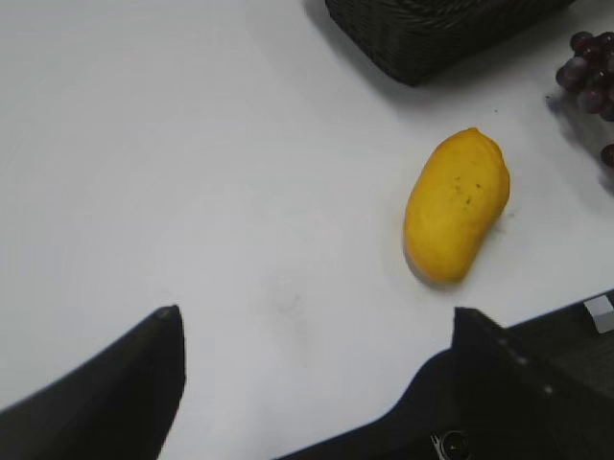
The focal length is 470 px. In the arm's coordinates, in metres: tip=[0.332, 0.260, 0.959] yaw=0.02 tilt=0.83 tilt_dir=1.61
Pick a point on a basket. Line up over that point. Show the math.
Basket: pixel (433, 34)
Where the gripper would land: (318, 413)
Gap right in the image ≈ 0.085 m
Gap up in the image ≈ 0.259 m
Image right, in the arm's axes = (cos(yaw), sin(yaw)) = (cos(0.02), sin(0.02)) = (1.000, 0.020)
Image up, in the arm's axes = (-sin(yaw), cos(yaw)) = (-0.020, 1.000)
Move = gap right · image right + gap up · image up = 0.085 · (1.000, 0.020) + 0.259 · (-0.020, 1.000) = (0.080, 0.261) m
Target = tip + move = (0.332, 0.260) + (0.080, 0.261) = (0.412, 0.521) m
Length of the move = √(0.080² + 0.261²) = 0.273 m
Already lined up (within 0.02 m)? 0.273 ≥ 0.02, so no
